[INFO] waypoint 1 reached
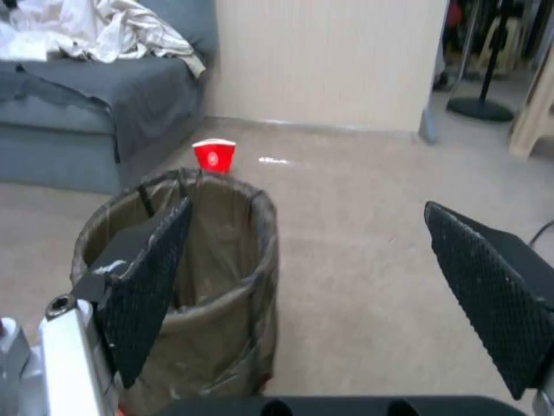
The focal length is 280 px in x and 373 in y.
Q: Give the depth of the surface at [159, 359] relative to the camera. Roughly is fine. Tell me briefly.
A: Close to 29 centimetres.
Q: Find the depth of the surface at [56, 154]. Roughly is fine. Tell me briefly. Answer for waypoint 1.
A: About 92 centimetres from the camera.
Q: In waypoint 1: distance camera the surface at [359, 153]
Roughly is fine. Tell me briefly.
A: The camera is 129 centimetres from the surface at [359, 153].
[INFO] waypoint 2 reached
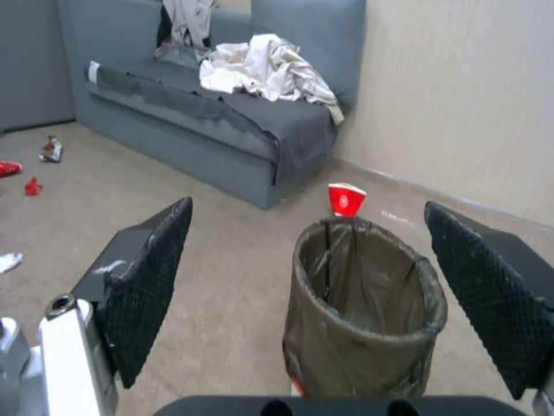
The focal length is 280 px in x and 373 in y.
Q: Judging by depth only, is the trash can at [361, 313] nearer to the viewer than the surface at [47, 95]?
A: yes
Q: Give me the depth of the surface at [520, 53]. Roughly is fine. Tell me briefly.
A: Its depth is about 125 centimetres.
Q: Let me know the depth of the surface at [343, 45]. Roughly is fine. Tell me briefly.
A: 143 centimetres from the camera.
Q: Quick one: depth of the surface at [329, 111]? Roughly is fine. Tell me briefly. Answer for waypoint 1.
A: 152 centimetres, roughly.
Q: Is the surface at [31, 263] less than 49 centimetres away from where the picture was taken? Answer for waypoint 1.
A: no
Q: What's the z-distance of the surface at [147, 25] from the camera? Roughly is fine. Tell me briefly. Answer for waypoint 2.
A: Looks like 179 centimetres.
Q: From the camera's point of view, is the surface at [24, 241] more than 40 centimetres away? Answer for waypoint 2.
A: yes
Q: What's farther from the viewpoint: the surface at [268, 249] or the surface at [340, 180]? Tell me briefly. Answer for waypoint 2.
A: The surface at [340, 180] lies farther out.
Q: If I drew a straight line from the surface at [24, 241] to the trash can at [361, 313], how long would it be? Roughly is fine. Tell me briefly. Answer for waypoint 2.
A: Around 97 centimetres.
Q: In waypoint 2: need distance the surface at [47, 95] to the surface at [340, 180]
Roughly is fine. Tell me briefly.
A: They're about 170 centimetres apart.
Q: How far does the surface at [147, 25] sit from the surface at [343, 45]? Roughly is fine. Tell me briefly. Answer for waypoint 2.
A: Estimated: 124 centimetres.
